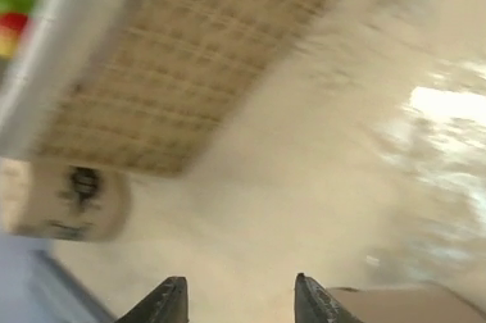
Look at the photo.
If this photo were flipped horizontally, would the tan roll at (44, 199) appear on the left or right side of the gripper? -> right
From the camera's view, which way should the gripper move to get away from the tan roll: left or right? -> right
